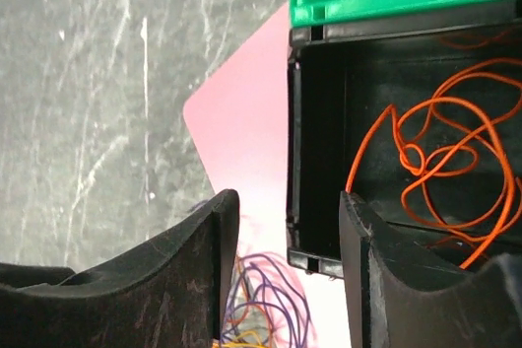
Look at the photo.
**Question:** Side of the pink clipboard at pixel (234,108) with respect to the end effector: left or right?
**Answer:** Confirmed: left.

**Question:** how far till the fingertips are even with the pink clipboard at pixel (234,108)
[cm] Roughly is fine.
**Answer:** About 16 centimeters, forward only.

